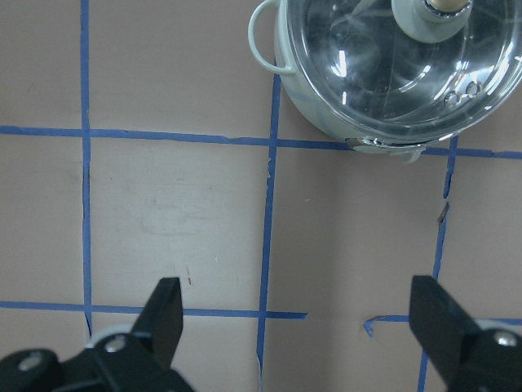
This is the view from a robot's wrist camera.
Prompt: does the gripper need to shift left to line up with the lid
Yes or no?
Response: no

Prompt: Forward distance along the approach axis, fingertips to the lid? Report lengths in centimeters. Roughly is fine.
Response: ~31 cm

